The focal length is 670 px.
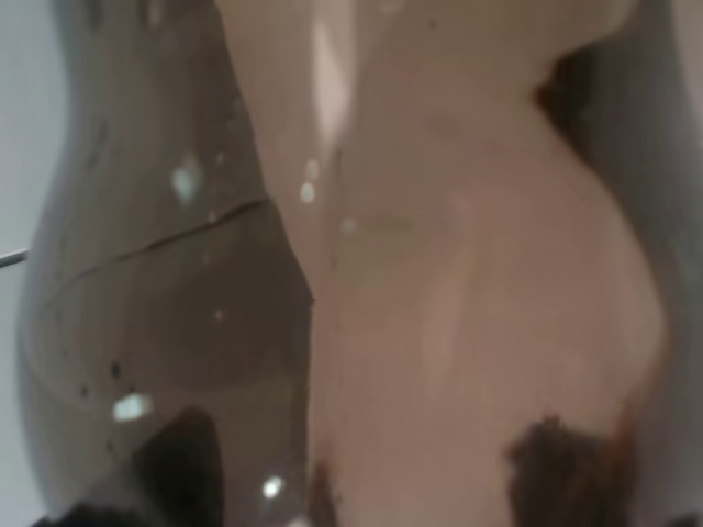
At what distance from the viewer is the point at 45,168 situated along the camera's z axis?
1.402ft

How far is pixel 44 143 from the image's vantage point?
1.406ft

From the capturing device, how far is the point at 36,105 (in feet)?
1.399
